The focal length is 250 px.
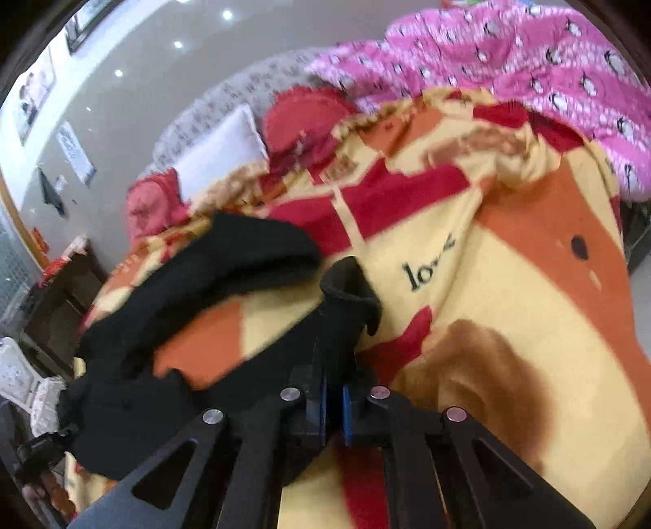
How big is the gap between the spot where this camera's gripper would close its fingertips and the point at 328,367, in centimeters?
3.3

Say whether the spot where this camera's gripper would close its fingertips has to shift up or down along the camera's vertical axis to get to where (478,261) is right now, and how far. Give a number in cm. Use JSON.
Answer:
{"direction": "up", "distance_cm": 5.0}

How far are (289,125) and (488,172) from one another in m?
0.623

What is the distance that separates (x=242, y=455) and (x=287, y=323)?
159 millimetres

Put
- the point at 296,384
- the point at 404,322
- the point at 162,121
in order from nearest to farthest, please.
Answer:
1. the point at 296,384
2. the point at 404,322
3. the point at 162,121

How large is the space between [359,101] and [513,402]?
826 millimetres

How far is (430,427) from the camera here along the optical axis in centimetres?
6.5

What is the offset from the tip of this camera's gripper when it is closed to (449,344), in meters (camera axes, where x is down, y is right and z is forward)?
(0.003, 0.073, 0.009)

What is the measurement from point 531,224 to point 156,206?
1009 millimetres

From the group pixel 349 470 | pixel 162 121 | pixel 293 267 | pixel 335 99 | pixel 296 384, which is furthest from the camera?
pixel 162 121

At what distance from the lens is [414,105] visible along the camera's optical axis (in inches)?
22.42

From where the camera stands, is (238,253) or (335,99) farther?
(335,99)

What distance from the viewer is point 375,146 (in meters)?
0.543

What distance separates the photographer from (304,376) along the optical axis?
0.303ft

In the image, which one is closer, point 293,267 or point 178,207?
point 293,267

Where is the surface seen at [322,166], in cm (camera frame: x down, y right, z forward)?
(-29.9, -2.1, 61.7)

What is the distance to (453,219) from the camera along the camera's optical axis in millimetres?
191

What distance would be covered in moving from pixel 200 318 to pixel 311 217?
160mm

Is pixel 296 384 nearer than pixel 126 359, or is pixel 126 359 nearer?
pixel 296 384

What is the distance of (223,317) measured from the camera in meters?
0.239

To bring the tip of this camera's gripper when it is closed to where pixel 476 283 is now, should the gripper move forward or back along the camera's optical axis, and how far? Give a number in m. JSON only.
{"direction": "forward", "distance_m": 0.025}

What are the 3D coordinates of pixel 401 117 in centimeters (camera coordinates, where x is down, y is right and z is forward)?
(-44.0, 19.5, 55.9)

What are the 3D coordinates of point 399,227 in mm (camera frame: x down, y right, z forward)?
(-47, 63, 215)

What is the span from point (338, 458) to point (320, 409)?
0.077 m

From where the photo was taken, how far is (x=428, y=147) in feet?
1.246

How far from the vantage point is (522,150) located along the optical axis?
254mm

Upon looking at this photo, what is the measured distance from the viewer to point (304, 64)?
61.5cm
